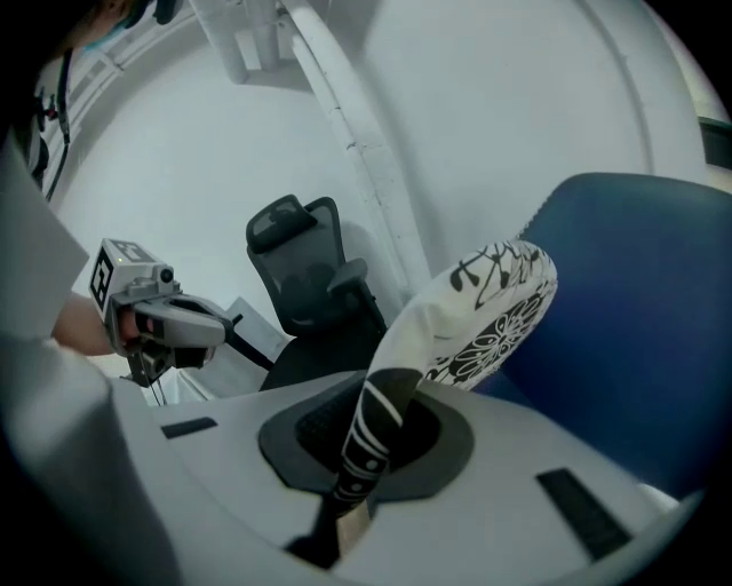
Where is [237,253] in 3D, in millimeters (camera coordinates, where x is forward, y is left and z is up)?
(815, 737, 202)

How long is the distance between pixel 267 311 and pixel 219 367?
1.608 feet

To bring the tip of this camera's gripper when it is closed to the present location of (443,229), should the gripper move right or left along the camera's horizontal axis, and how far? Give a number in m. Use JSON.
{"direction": "right", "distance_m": 0.314}

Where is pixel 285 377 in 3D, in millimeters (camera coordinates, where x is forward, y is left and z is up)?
(622, 344, -359)

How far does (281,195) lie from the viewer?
80.6 centimetres

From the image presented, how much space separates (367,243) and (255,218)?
62.2 centimetres

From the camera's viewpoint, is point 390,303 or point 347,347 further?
point 390,303

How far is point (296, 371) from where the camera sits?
2.086 feet

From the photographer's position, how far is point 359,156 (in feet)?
1.644

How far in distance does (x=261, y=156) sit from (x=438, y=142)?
2.913 ft

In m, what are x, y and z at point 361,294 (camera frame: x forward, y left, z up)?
(0.507, 0.022, -0.015)

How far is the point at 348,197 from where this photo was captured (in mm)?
915

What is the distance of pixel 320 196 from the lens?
87.1 cm

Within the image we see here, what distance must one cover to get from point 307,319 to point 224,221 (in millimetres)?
716

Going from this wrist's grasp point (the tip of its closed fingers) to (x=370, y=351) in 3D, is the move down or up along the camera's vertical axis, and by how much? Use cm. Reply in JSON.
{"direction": "down", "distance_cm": 17.6}

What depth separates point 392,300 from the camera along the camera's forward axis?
1.172 m

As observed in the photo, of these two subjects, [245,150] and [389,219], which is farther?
[245,150]

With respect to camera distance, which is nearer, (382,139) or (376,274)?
(382,139)

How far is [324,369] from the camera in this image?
23.99 inches

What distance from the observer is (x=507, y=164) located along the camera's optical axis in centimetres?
29.0

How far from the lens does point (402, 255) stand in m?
0.564

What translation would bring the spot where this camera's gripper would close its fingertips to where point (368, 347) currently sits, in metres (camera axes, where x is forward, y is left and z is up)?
(0.526, -0.005, -0.165)

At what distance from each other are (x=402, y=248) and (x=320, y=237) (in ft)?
1.325

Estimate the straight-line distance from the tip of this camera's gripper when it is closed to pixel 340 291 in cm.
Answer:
25.1

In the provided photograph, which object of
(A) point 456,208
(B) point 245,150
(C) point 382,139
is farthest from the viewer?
(B) point 245,150

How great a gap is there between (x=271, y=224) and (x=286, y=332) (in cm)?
55.2

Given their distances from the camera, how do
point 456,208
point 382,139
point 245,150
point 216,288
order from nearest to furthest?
point 382,139 → point 456,208 → point 245,150 → point 216,288
